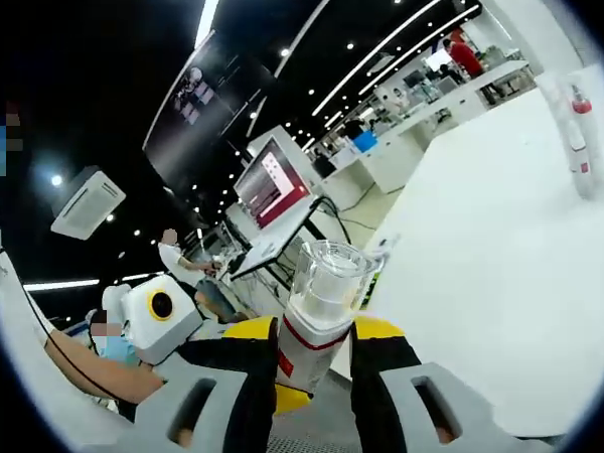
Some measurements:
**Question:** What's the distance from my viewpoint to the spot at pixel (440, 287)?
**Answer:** Its depth is about 26.9 cm.

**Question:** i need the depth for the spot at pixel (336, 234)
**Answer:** The spot at pixel (336, 234) sits about 224.7 cm away.

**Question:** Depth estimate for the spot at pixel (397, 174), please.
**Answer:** It's 277.5 cm away.

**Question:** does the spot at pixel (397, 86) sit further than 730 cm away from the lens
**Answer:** no

